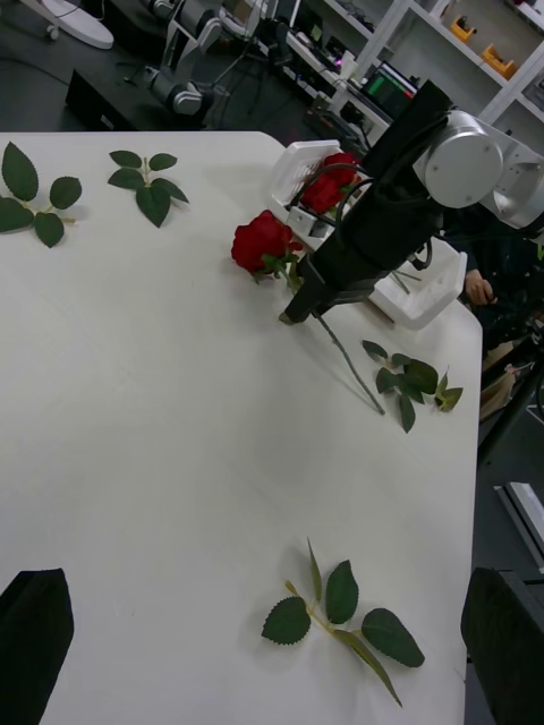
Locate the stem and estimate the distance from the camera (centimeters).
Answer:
(349, 364), 60.3 centimeters

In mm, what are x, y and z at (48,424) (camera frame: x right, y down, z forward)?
(-161, 45, 322)

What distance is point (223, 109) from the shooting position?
11.150ft

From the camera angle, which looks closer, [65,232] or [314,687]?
[314,687]

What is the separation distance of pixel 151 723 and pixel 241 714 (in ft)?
0.19

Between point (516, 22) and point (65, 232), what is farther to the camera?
point (516, 22)

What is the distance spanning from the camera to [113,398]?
0.37 metres

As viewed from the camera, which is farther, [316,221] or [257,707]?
[316,221]

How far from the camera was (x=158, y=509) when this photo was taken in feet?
1.07

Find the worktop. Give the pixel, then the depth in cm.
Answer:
(170, 431), 37.7 cm

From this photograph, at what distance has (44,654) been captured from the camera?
0.287ft

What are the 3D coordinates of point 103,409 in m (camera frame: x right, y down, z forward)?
(-0.133, 0.038, 0.356)

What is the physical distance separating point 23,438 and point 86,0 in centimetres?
413.6

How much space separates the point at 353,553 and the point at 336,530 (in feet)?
0.08

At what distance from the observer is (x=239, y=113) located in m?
3.59

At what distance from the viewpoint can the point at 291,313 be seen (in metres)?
0.56

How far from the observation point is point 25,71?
2.24 meters

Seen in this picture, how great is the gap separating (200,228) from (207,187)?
0.452 ft

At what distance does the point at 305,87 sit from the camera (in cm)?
502.6
